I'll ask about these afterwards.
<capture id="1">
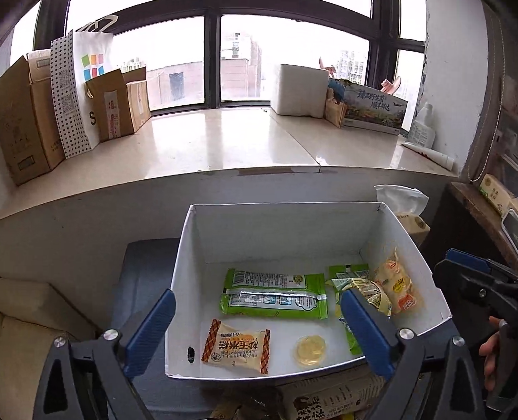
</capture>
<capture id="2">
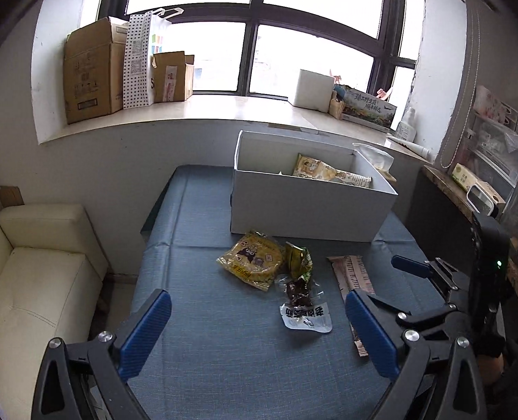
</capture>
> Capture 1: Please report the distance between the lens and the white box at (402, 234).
9.6 inches
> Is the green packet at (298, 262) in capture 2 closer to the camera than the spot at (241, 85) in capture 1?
Yes
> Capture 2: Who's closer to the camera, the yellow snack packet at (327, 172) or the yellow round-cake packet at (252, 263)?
The yellow round-cake packet
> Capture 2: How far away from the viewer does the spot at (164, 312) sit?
3.7 inches
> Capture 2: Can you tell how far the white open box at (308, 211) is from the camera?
13.1 inches
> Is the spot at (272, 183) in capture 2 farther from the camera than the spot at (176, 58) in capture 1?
No
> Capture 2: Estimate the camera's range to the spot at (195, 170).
20.6 inches
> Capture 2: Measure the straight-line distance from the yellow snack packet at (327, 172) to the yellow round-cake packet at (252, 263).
10.3 inches
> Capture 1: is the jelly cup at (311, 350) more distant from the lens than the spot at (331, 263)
No
